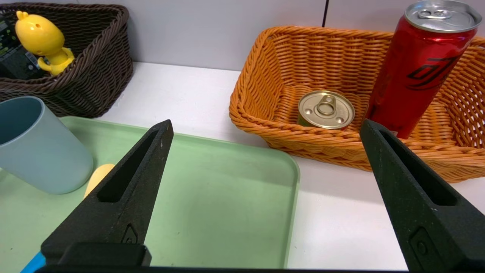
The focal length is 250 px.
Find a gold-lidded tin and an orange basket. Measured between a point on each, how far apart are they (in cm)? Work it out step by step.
Gold-lidded tin: at (326, 109), depth ≈ 29.5 cm
Orange basket: at (304, 60), depth ≈ 35.8 cm
Difference across the image ≈ 8.0 cm
Depth difference = 35.8 - 29.5 = 6.3 cm
Straight-line distance = √(difference across the image² + depth difference²) = √(8.0² + 6.3²) = 10.2 cm
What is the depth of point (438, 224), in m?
0.069
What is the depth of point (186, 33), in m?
0.404
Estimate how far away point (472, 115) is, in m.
0.285
